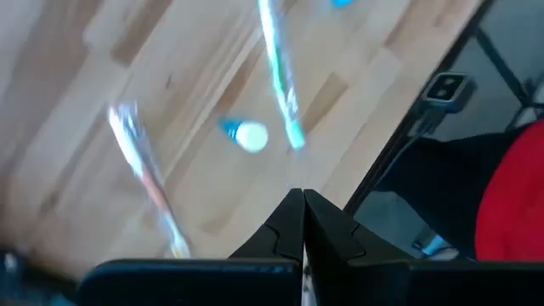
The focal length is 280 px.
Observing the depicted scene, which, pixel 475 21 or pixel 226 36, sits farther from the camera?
pixel 475 21

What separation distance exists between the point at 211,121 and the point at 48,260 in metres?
0.217

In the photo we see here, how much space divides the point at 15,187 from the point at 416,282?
13.36 inches

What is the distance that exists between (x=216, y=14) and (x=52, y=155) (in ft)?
0.686

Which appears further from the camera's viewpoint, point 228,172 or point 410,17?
point 410,17

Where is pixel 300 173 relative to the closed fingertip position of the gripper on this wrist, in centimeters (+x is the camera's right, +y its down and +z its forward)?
(2.4, 0.4, 24.3)

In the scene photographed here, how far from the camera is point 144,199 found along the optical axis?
0.295m

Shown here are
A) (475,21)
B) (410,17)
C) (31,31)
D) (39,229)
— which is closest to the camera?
(31,31)

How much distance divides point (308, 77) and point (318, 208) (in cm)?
26.6

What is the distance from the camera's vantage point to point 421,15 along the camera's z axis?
35.8 centimetres

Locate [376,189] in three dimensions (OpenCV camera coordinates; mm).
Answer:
(152, 51, 404)

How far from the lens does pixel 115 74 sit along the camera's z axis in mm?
260

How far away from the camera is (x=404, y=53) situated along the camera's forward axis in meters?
0.363

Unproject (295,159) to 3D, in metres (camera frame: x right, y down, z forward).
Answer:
(0.027, 0.005, 0.345)

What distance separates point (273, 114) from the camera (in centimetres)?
32.1

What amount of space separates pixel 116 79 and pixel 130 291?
0.906 ft

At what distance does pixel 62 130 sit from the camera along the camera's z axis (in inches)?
10.07

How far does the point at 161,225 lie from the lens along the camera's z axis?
1.009 ft

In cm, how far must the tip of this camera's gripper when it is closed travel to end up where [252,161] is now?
22.1

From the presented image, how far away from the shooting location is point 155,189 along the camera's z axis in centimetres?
29.5

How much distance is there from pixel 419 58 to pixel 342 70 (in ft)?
0.403

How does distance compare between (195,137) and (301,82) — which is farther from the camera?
(301,82)

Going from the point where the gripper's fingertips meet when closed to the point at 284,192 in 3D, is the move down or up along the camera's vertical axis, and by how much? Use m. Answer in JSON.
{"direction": "down", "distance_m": 0.028}

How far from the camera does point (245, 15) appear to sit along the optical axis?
0.286 metres

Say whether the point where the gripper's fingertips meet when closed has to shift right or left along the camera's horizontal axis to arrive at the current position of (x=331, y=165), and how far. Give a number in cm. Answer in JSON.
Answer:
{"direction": "right", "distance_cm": 6.7}

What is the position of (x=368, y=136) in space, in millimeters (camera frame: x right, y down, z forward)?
(129, -26, 374)

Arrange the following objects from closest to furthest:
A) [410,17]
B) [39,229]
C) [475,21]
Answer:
[39,229]
[410,17]
[475,21]
